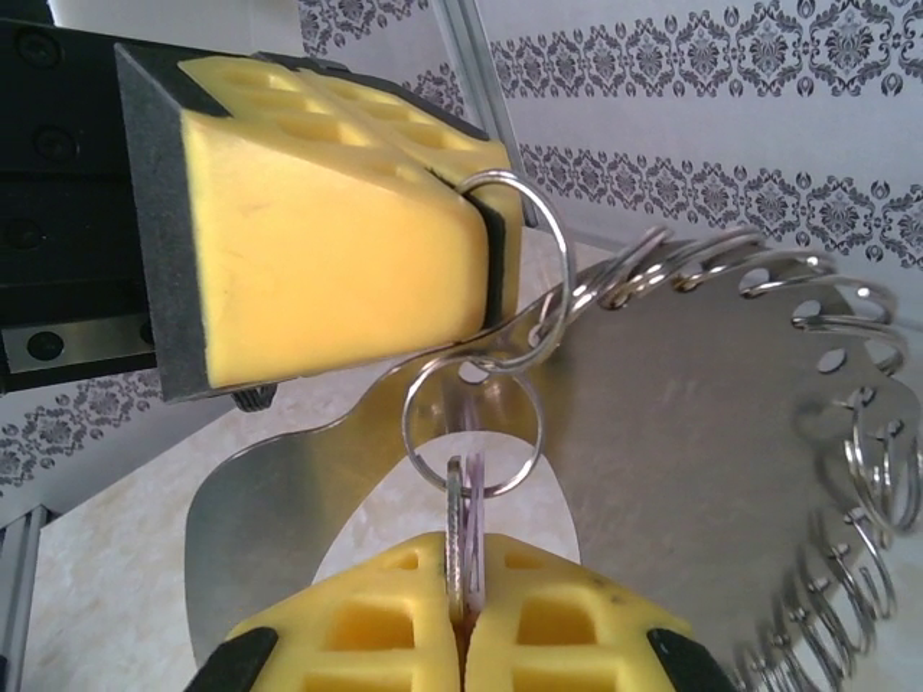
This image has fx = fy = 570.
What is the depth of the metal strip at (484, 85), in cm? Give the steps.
True size ≈ 4.9 cm
Edge pixels: (462, 92), (498, 81)
Size in pixels = √((498 - 462)² + (92 - 81)²) = 38 px
Depth = focal length × true size / size in pixels = 570 × 4.9 / 38 = 73.5 cm
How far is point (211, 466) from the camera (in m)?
0.61
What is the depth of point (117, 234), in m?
0.11
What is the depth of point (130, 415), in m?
0.68
